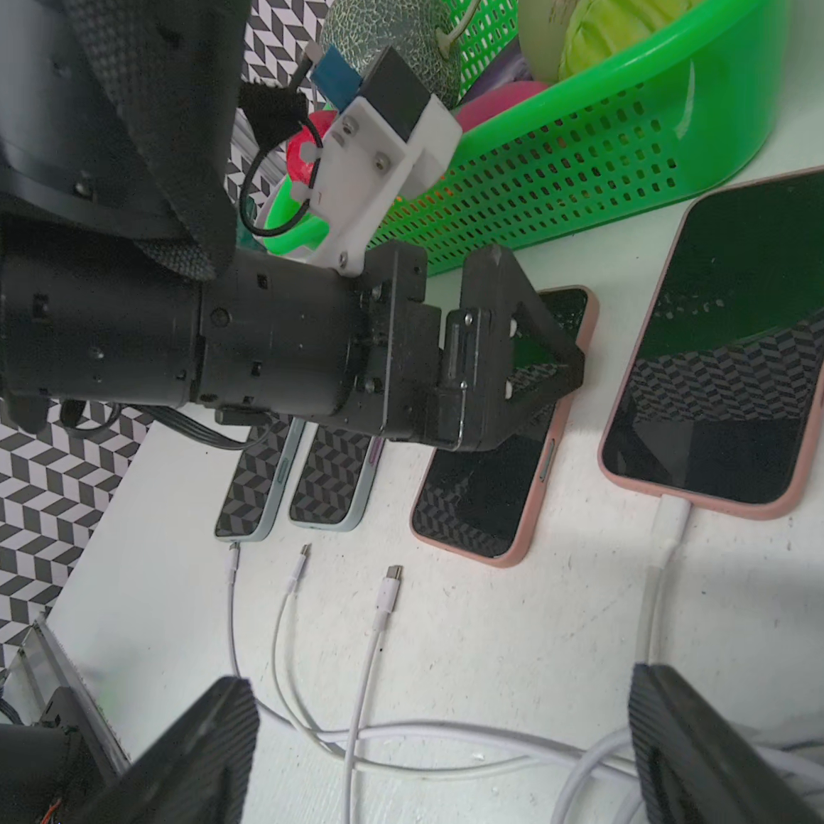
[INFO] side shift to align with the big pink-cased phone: Right by 13 cm.
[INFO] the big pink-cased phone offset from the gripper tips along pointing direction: 12 cm.
